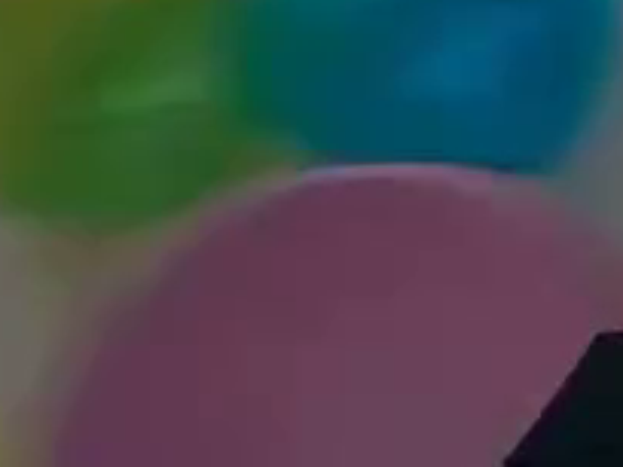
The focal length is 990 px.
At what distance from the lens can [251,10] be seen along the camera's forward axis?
1.204 feet

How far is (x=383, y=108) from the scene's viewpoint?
13.05 inches

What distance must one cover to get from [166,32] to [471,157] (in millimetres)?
132

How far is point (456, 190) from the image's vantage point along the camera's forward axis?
233 mm

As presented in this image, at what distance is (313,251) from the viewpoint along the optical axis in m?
0.247

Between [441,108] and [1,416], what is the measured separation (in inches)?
7.08

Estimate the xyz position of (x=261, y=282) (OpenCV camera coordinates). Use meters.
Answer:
(-0.011, 0.012, 0.249)

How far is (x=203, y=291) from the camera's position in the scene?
0.248 metres

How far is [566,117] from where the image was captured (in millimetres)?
304

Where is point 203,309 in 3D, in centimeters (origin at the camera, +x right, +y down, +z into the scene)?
(-2.4, 1.8, 24.9)

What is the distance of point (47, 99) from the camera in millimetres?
395

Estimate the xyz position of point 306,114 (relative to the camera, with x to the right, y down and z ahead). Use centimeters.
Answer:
(0.0, -4.0, 34.4)

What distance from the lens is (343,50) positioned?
34.4 cm

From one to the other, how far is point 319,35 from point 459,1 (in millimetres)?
51

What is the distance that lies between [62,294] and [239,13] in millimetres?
115

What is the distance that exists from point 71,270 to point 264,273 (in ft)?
0.457

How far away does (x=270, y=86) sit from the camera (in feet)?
1.162
